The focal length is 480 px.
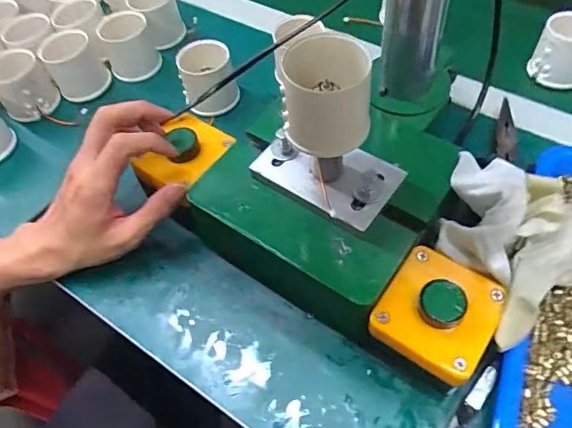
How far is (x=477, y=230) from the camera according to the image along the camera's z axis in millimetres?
310

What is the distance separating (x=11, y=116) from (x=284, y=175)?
33.5 cm

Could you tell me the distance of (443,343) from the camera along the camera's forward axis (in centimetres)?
29.4

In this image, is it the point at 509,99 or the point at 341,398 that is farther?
the point at 509,99

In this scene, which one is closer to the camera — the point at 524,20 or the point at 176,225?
the point at 176,225

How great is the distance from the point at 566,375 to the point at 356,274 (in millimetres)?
156

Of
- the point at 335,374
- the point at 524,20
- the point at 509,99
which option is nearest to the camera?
the point at 335,374

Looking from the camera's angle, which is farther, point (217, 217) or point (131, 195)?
point (131, 195)

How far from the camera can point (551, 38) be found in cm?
45.4

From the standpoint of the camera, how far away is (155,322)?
0.373 m

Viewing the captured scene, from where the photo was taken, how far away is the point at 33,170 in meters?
0.475

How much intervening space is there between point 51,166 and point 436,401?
40.2 cm

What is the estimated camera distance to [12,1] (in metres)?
0.542

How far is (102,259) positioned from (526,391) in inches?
12.41

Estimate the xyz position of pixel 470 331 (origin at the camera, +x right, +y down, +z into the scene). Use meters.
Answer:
(0.113, 0.072, 0.294)

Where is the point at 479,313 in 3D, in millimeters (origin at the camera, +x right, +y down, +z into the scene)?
(120, 61, 297)

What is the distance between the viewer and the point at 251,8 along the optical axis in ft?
2.004

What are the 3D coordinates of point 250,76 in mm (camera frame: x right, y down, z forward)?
(-32, -125, 436)

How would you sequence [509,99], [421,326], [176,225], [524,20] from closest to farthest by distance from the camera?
1. [421,326]
2. [176,225]
3. [509,99]
4. [524,20]

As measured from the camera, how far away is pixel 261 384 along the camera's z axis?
0.340 meters

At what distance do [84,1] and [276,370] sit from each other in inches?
17.11

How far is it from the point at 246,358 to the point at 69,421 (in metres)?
0.293

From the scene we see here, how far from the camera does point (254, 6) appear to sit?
612 millimetres
